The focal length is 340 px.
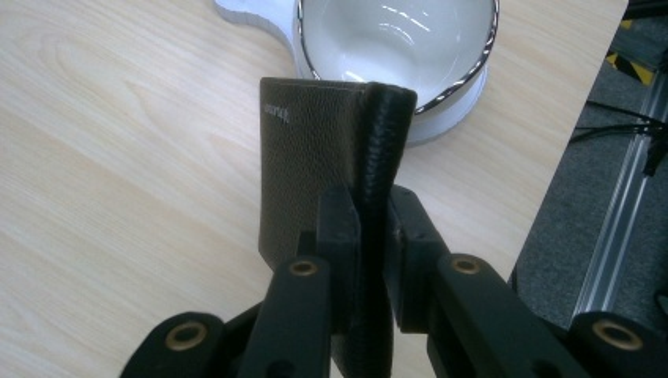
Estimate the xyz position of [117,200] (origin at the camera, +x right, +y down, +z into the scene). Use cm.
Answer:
(-17.2, 0.9, 27.1)

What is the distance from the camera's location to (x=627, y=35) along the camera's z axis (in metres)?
1.045

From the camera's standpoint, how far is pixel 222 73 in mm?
295

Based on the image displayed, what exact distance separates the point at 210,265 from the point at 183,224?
3.9cm

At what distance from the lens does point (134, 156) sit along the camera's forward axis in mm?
278

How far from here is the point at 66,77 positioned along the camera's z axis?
28.7 cm

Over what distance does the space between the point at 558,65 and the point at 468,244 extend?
192 mm

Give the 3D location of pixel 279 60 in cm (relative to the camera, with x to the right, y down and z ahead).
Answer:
(-4.7, -11.3, 30.0)

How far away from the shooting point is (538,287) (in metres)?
0.915

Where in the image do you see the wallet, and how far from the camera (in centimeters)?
[315, 150], 12.9 centimeters

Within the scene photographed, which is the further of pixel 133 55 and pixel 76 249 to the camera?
pixel 133 55

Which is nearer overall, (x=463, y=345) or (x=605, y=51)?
(x=463, y=345)

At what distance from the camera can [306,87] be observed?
0.136 metres

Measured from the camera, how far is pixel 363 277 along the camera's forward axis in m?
0.092

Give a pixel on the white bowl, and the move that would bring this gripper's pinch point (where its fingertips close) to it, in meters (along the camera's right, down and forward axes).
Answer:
(394, 38), offset (0.042, -0.131, 0.169)

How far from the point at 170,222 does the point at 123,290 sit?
6.1 cm

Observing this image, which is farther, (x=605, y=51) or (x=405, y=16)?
(x=605, y=51)

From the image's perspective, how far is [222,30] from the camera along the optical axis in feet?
0.993

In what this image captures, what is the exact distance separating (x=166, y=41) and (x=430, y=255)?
1.030ft
